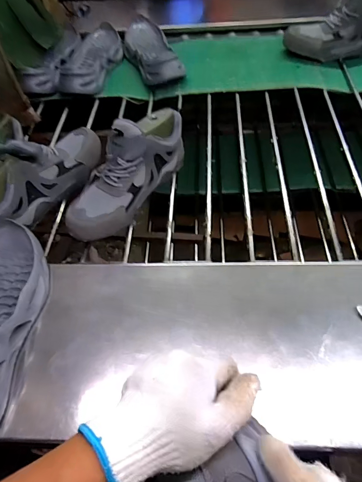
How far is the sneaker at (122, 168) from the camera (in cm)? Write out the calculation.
Edge pixels: (167, 108), (96, 240)
Real size across the line of sight: about 26.3 cm
Size in pixels = sqrt((167 - 96)^2 + (240 - 108)^2) = 150 px
Focal length: about 330 px
Depth = focal length * real size / size in pixels = 330 * 26.3 / 150 = 57.9 cm
